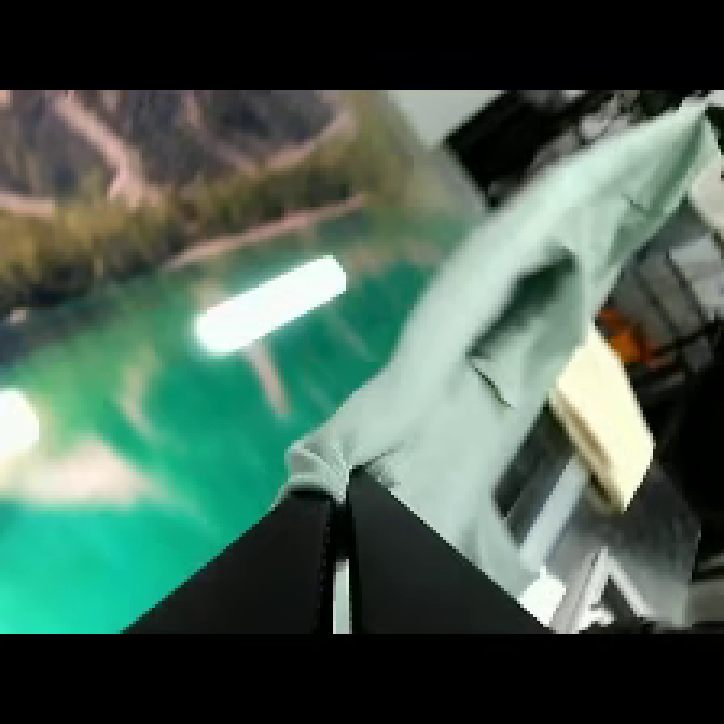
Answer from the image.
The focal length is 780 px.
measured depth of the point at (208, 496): 60 cm
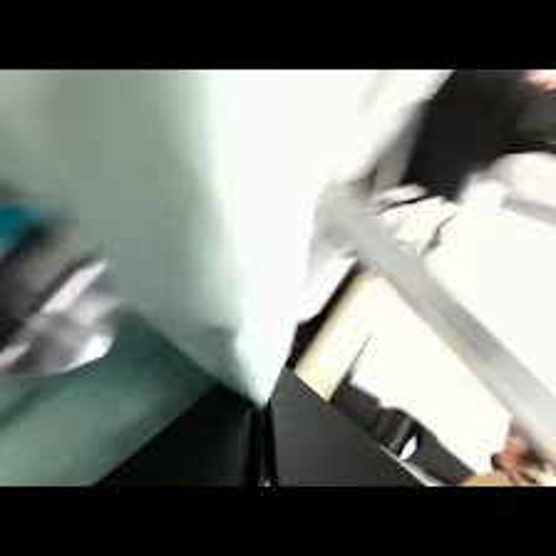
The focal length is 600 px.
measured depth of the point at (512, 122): 48 cm
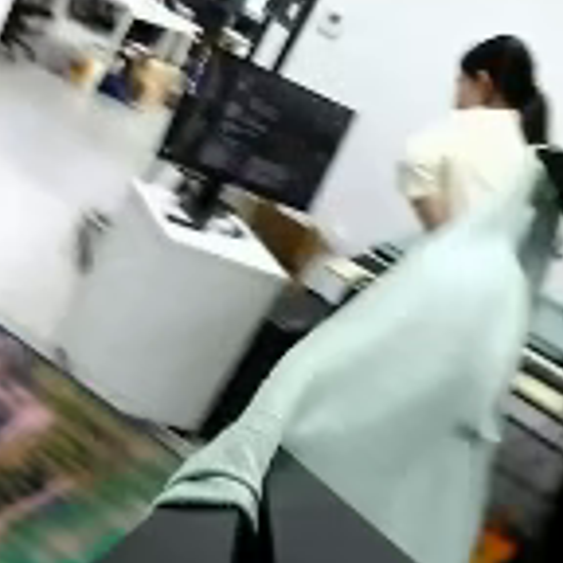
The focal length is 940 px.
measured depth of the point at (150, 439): 136 cm
